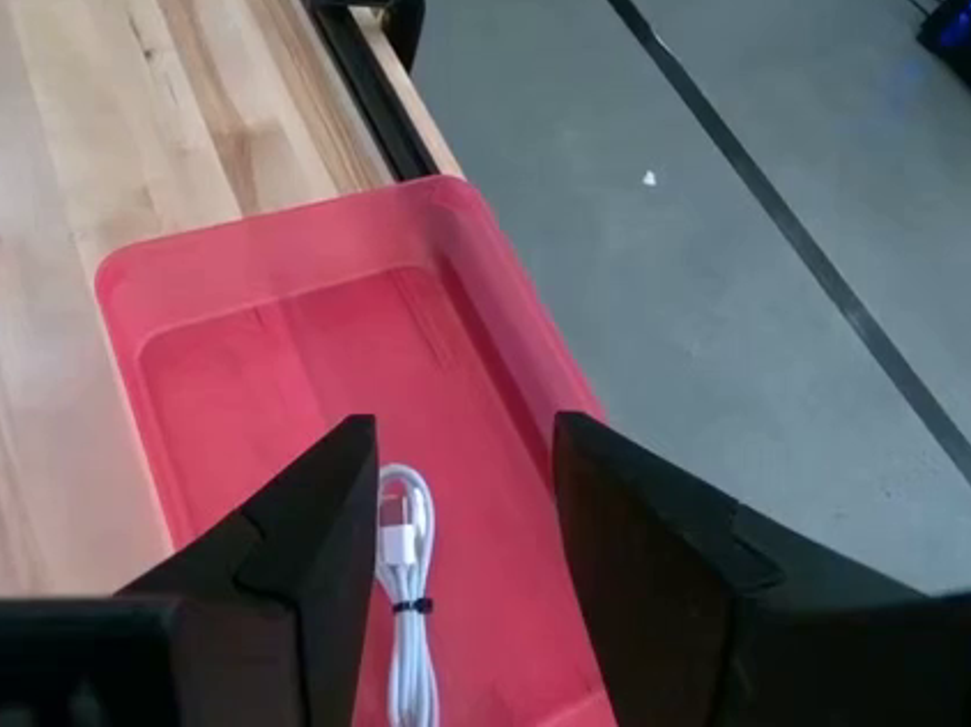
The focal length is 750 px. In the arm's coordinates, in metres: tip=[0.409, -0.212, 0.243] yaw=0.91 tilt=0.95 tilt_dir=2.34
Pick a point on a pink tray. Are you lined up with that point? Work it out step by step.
Pink tray: pixel (325, 311)
Going straight down, the gripper lands at: (304, 671)
Offset right in the image ≈ -0.002 m
Offset up in the image ≈ 0.176 m
Image right, in the arm's axes = (cos(yaw), sin(yaw)) = (cos(0.91), sin(0.91)) = (0.614, 0.790)
Image up, in the arm's axes = (-sin(yaw), cos(yaw)) = (-0.790, 0.614)
Move = offset right × image right + offset up × image up = -0.002 × (0.614, 0.790) + 0.176 × (-0.790, 0.614) = (-0.140, 0.106) m
Target = tip + move = (0.409, -0.212) + (-0.140, 0.106) = (0.269, -0.106) m
Distance to move = √((-0.140)² + 0.106²) = 0.176 m
Lined up (within 0.02 m)? 0.176 ≥ 0.02, so no
